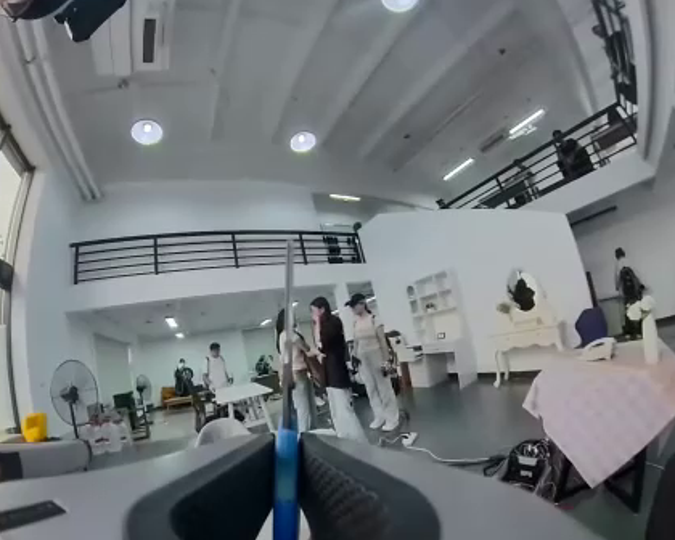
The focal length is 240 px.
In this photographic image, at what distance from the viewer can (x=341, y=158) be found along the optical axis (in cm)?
634.8

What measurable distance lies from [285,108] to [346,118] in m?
1.375

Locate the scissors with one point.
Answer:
[283,523]

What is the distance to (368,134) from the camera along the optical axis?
581.5cm

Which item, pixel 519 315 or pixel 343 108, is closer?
pixel 519 315

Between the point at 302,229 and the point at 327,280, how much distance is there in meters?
1.321

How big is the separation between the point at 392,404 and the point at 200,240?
13.503 ft

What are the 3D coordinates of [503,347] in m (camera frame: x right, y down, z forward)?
(2.300, 0.954, 2.952)

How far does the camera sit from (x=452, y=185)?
764.0 cm

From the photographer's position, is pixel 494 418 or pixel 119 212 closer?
pixel 494 418

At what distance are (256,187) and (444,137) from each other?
4888mm

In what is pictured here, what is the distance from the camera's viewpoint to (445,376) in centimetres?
380.7

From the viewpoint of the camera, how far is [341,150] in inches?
241.33

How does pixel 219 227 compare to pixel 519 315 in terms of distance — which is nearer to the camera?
pixel 519 315

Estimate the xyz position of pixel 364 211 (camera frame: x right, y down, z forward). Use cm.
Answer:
(85.0, -185.8, 783.6)

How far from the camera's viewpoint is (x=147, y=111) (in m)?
3.337

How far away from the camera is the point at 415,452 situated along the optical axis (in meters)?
1.735

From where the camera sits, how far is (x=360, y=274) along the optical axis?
17.347 ft
